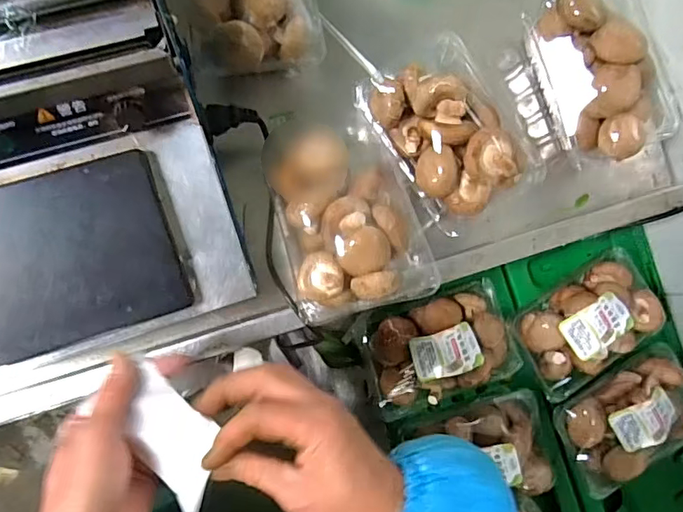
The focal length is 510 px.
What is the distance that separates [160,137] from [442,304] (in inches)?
14.01

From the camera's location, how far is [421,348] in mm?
564

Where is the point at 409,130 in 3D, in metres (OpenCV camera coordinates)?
(0.069, -0.126, 0.514)

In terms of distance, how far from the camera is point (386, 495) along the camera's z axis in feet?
1.030

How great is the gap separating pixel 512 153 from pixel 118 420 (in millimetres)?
399

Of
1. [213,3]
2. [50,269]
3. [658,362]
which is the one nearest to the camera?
[50,269]

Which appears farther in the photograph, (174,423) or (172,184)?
(172,184)

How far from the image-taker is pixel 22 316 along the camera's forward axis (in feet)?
1.258

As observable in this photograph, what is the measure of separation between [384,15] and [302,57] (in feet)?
0.646

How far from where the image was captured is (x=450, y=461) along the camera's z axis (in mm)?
341

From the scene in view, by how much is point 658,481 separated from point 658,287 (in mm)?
265

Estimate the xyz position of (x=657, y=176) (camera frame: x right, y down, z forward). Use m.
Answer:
(0.364, -0.092, 0.590)

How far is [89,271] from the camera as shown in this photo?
38.9cm

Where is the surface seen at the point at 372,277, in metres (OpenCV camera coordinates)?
(0.026, 0.018, 0.435)

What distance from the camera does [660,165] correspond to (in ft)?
1.955

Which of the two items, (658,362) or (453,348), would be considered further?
(658,362)

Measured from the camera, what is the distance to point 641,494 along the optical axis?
2.293 ft

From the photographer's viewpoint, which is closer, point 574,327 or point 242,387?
point 242,387

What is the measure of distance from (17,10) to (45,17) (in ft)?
0.054

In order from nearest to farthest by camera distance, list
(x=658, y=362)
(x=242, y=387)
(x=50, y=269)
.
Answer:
(x=242, y=387), (x=50, y=269), (x=658, y=362)

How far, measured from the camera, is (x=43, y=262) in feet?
1.267

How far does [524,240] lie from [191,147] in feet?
1.087

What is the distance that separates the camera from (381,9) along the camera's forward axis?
0.647 m
